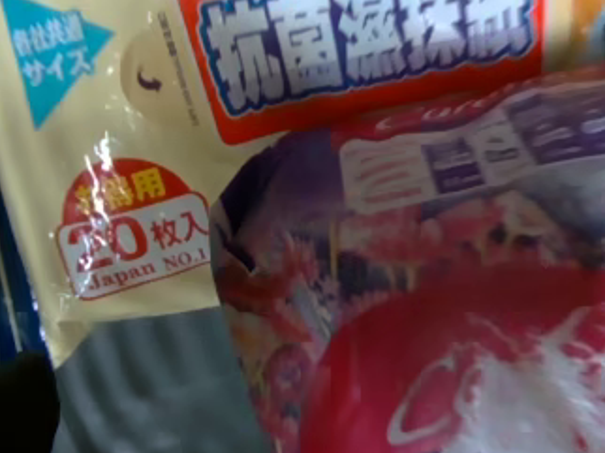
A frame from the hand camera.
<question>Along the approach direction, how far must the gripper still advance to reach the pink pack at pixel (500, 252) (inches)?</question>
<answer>0.9 inches</answer>
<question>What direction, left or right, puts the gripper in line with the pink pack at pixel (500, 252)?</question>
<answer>right</answer>
